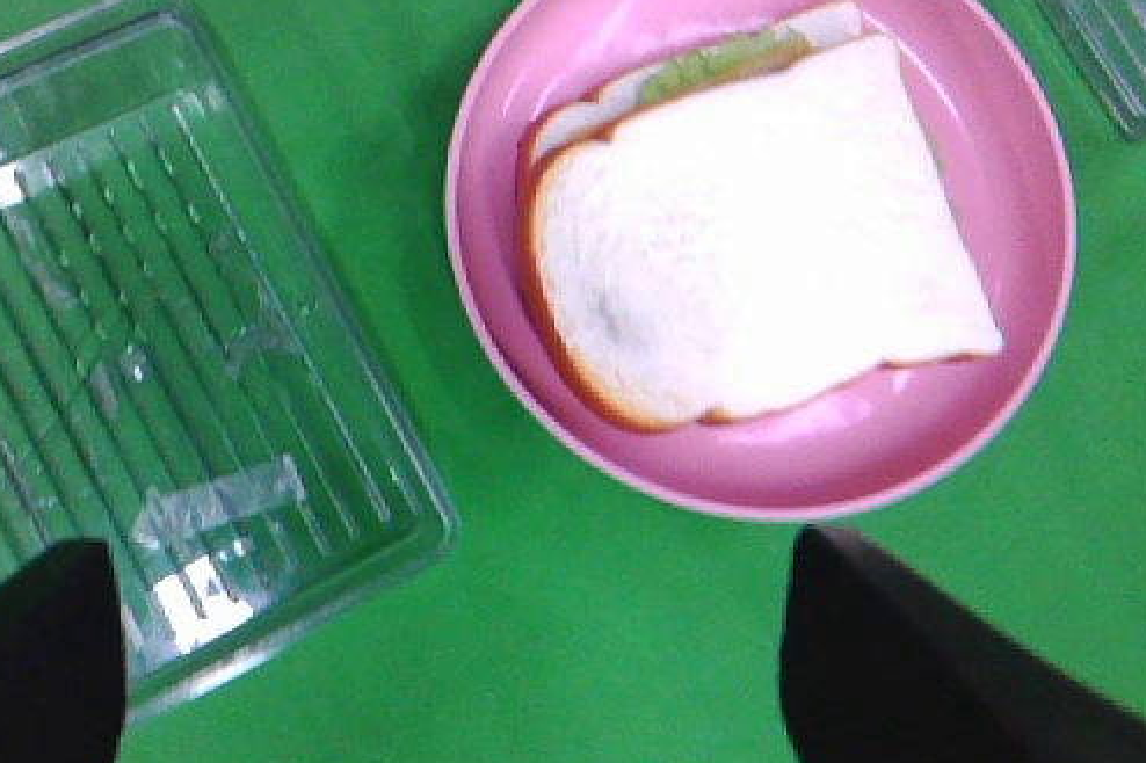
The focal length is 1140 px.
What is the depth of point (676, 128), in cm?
35.9
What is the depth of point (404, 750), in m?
0.370
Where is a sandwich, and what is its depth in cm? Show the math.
Position in the image: (757, 237)
Edges: (538, 304), (935, 168)
Span in the image = sqrt((935 - 538)^2 + (304 - 168)^2) = 420 px
Real span: about 13.3 cm
Depth = focal length * real span / span in the image = 1140 * 13.3 / 420 = 36.1 cm
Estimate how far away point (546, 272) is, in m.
0.352
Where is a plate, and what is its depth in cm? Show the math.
Position in the image: (474, 251)
Edges: (448, 212), (1075, 212)
Span in the image = 1075 - 448 = 627 px
Real span: about 20.9 cm
Depth = focal length * real span / span in the image = 1140 * 20.9 / 627 = 38.0 cm
